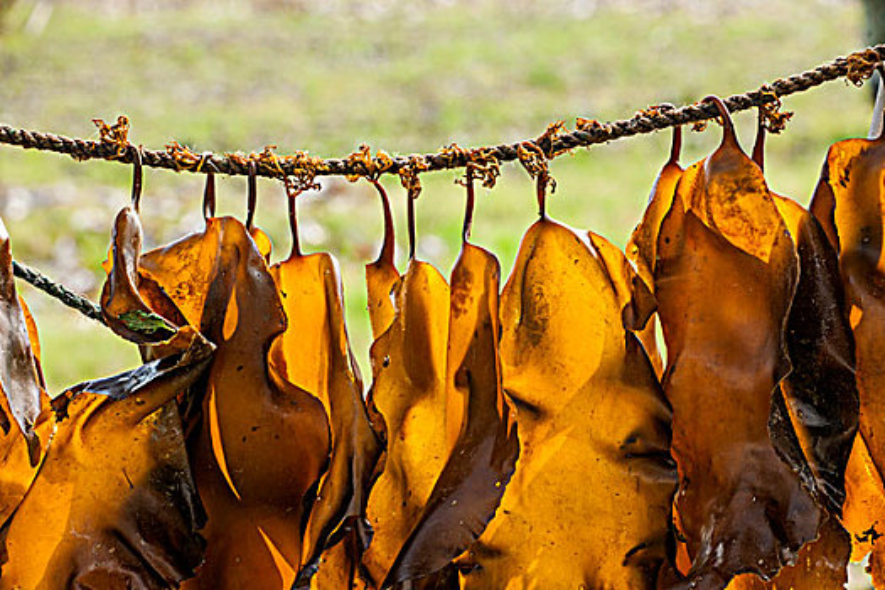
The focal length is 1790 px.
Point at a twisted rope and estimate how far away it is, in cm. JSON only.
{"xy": [58, 290], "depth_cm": 187.3}
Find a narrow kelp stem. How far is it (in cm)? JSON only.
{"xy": [388, 226], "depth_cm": 159.3}
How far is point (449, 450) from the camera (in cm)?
158.1
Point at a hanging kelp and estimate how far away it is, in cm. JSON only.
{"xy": [649, 238], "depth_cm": 160.1}
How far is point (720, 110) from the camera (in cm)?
155.3
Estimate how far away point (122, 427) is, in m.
1.524
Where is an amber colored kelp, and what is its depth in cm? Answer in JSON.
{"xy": [327, 381], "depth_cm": 158.1}
